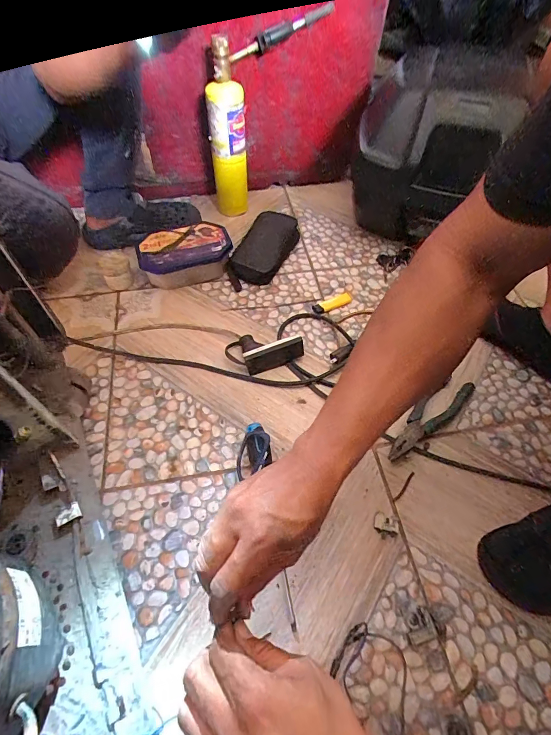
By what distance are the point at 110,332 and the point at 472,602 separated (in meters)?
0.69

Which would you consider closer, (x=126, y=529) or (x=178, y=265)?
(x=126, y=529)

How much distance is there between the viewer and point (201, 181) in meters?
0.92

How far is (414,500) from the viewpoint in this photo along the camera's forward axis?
527 millimetres

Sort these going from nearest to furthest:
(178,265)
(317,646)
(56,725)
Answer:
(56,725)
(317,646)
(178,265)

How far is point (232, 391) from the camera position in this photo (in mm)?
610

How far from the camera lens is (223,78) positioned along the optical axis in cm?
70.4

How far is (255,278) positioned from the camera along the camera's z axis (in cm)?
76.0

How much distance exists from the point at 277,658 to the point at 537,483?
475 mm

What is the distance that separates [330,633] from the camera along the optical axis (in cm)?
43.3

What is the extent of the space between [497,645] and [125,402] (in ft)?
1.96

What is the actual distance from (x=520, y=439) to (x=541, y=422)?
0.05 m

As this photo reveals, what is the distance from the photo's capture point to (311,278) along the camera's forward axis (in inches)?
30.80

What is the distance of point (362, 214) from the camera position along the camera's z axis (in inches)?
34.72

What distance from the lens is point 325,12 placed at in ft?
2.20

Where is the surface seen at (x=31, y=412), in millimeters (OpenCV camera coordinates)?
(-245, 45, 368)

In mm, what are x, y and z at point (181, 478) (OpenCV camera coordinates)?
(-135, 160, 531)

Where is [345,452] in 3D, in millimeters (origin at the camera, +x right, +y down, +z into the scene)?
(60, 73, 317)

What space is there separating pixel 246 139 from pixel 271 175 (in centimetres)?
14.2

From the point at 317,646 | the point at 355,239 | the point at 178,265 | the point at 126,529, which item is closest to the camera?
the point at 317,646

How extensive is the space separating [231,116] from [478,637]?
92.1cm

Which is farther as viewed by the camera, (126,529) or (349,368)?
(126,529)

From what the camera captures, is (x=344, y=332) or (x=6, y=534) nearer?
(x=6, y=534)
